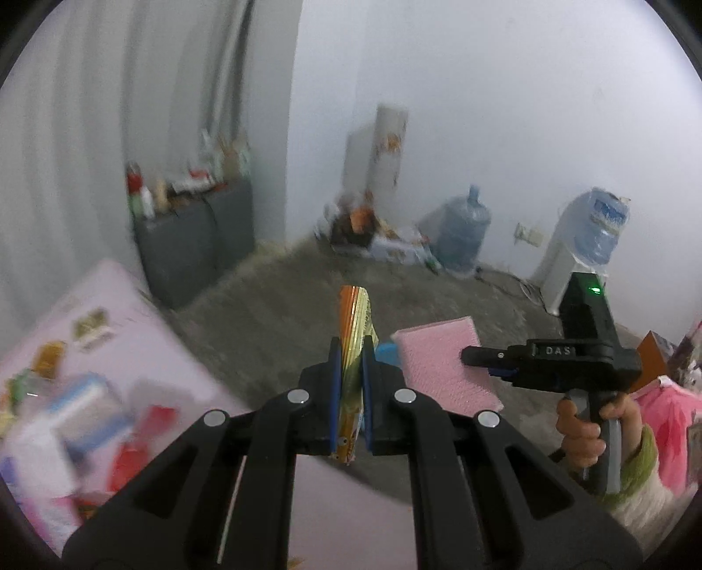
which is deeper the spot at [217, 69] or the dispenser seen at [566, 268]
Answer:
I'd go with the dispenser seen at [566, 268].
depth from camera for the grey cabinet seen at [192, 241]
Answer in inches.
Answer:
Estimated at 35.2 in.
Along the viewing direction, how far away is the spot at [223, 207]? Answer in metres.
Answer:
The camera is 0.989 m from the spot at [223, 207].
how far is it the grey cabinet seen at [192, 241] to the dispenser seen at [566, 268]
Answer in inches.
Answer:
roughly 69.6 in
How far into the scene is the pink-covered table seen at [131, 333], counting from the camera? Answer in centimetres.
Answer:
It's roughly 28.6 cm from the lens.
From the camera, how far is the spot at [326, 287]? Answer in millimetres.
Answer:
About 1190 mm.
